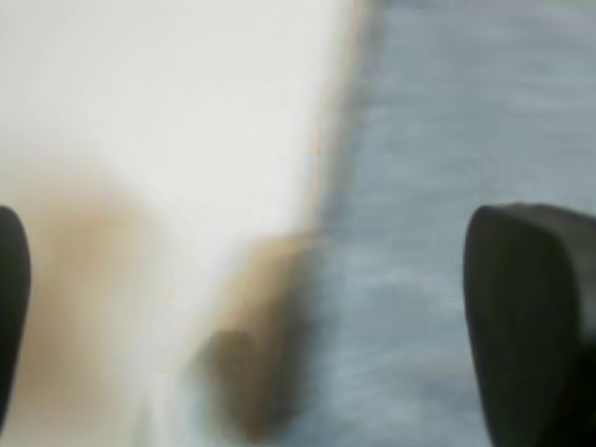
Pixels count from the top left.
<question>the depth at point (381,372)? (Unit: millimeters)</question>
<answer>204 millimeters</answer>
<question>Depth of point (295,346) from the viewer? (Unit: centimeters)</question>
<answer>20.3 centimeters</answer>
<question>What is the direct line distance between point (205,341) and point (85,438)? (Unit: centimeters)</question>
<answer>5.0 centimeters</answer>
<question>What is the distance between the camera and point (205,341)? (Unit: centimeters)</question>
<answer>20.2 centimeters</answer>
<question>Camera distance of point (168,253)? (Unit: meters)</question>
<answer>0.207 meters</answer>
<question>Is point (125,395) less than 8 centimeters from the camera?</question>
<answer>Nope</answer>
